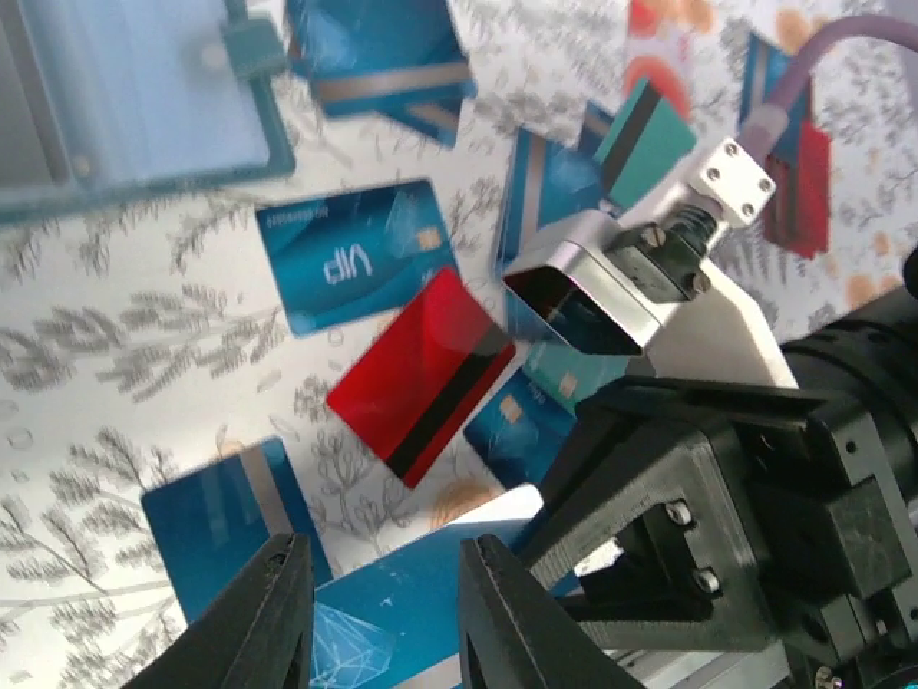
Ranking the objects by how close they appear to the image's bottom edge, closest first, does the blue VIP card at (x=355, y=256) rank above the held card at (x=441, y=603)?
No.

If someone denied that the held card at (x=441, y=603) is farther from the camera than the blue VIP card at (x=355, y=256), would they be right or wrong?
Right.

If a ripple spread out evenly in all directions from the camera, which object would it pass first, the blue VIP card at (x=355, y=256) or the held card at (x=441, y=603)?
The held card.

